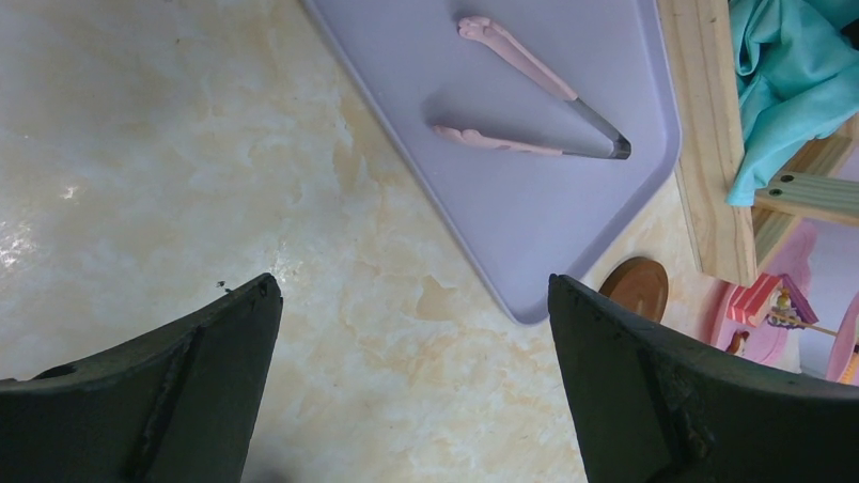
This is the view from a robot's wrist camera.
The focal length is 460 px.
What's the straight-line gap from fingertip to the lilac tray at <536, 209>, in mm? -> Approximately 206 millimetres
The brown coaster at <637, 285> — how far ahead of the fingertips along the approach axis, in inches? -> Approximately 5.9 inches
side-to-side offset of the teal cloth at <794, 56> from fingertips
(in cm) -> 28.7 centimetres right
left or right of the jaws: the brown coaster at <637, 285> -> Right
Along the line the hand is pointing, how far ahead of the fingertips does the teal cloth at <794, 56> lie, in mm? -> Approximately 240 millimetres
